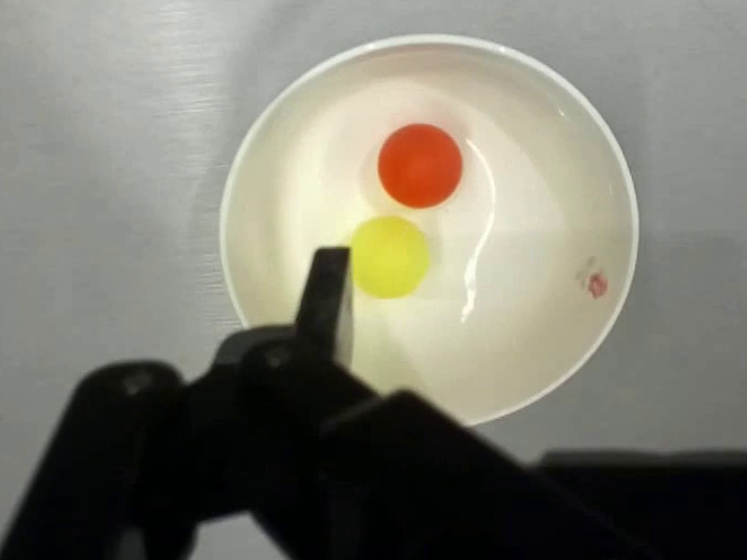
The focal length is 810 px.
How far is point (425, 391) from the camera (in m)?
0.380
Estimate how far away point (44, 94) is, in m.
0.398
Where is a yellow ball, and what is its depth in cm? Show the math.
Location: (389, 248)
Edge pixels: (387, 217), (392, 297)
Apparent size = √((392 − 387)² + (297 − 217)²) = 80 px
True size ≈ 3.9 cm
Depth = focal length × true size / apparent size = 810 × 3.9 / 80 = 39.5 cm
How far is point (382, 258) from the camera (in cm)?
38.4
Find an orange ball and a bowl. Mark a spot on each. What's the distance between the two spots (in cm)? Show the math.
Orange ball: at (419, 158), depth ≈ 37.1 cm
Bowl: at (477, 342), depth ≈ 39.8 cm
Offset in the image plane ≈ 9.5 cm
Depth offset = 39.8 − 37.1 = 2.7 cm
Straight-line distance = √(offset in the image plane² + depth offset²) = √(9.5² + 2.7²) = 9.9 cm
